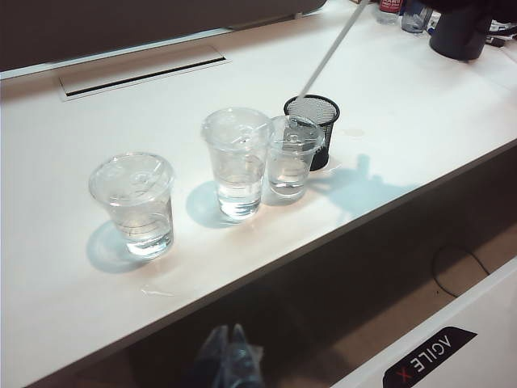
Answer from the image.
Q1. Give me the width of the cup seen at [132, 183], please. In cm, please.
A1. 8.6 cm

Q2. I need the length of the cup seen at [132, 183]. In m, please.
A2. 0.136 m

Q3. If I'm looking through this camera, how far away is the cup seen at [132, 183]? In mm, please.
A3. 435 mm

